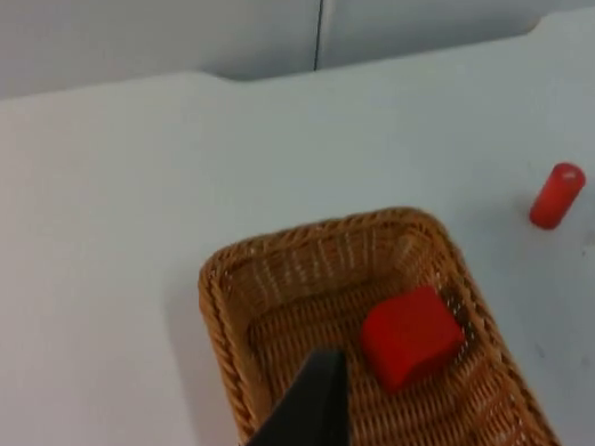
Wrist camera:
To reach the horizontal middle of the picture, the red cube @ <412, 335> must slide left.
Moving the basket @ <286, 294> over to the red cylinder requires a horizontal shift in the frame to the right.
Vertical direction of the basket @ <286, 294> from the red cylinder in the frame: down
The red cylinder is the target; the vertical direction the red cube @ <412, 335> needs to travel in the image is up.
